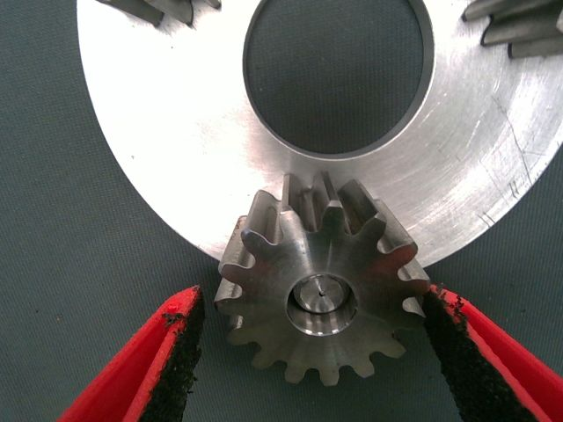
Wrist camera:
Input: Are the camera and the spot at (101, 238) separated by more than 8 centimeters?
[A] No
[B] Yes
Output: [B] Yes
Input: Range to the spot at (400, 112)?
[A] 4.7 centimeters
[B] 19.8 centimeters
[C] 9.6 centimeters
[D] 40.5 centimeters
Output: [C] 9.6 centimeters
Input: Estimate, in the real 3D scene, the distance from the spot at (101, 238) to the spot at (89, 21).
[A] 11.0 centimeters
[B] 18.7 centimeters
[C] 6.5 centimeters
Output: [C] 6.5 centimeters
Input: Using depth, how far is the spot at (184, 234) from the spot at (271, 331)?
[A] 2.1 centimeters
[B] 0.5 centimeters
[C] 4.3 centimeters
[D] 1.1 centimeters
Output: [C] 4.3 centimeters
